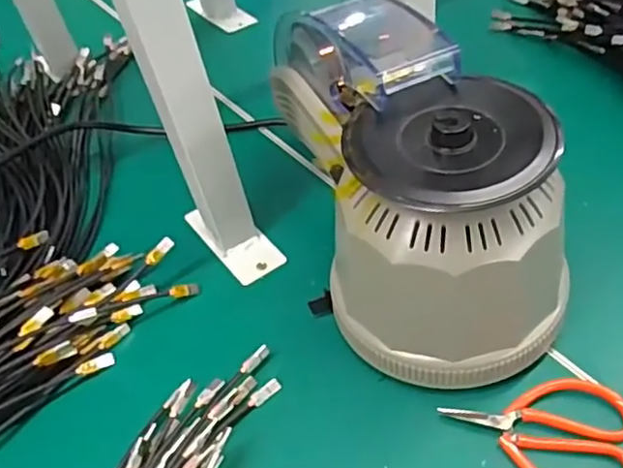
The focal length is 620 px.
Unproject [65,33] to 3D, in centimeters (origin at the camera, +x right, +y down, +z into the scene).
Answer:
(-24.2, -19.8, 69.4)

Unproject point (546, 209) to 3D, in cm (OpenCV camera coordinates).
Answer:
(13.0, -1.3, 32.9)

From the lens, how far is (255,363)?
416 mm

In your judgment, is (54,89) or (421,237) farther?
(54,89)

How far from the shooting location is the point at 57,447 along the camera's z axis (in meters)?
0.442

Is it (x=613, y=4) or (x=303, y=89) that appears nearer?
(x=303, y=89)

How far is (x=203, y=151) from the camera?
428 millimetres

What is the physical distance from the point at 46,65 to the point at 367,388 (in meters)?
0.525

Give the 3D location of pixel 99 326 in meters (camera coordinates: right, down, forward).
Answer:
(-0.146, 0.067, 0.456)

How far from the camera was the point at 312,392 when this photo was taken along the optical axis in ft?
1.317

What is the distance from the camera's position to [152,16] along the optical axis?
366 millimetres

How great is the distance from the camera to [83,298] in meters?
0.463

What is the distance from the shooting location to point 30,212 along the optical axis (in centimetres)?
54.0

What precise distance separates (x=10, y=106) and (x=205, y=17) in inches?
9.73

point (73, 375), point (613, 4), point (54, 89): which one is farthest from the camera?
point (54, 89)

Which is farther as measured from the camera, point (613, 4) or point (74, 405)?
point (613, 4)

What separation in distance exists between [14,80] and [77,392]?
0.394 metres

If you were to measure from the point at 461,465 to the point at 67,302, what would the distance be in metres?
0.292

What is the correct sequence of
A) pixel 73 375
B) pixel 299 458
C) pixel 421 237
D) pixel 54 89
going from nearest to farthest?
pixel 421 237
pixel 299 458
pixel 73 375
pixel 54 89

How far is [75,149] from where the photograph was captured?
0.610m

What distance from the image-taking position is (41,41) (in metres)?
0.701

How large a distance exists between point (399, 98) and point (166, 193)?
271mm
